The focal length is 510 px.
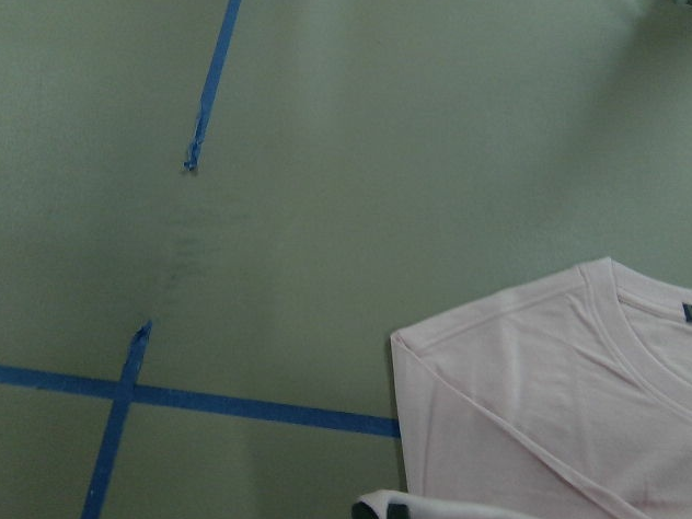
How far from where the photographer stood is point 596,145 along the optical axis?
0.378 meters

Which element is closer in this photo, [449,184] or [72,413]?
[72,413]

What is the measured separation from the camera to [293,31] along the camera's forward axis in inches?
15.95

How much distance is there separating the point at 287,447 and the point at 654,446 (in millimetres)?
212

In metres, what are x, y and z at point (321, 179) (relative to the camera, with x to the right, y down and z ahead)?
(-0.017, -0.056, 0.355)

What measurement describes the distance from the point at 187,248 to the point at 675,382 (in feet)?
1.035

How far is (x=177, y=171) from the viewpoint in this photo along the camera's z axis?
0.351 meters

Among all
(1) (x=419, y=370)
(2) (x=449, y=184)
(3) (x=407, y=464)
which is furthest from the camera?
(2) (x=449, y=184)

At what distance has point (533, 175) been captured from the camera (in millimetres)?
365

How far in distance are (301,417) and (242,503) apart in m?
0.054

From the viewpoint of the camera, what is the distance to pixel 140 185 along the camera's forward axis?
0.345 metres

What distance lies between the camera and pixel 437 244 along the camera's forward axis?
34.0 cm

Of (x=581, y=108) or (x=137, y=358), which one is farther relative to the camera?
(x=581, y=108)

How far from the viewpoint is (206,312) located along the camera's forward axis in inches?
12.34

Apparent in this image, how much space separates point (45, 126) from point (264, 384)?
0.793 ft

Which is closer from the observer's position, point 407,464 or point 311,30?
point 407,464

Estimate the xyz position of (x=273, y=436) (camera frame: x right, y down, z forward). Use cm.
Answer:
(-4.1, 10.0, 28.7)

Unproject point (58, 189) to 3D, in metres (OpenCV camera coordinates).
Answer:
(-0.192, -0.047, 0.340)

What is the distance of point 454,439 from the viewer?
28.9 centimetres

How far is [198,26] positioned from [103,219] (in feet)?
0.580

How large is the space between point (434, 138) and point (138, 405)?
0.867 feet

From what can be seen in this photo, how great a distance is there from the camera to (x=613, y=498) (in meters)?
0.281

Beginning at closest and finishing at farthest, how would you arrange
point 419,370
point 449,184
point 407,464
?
1. point 407,464
2. point 419,370
3. point 449,184
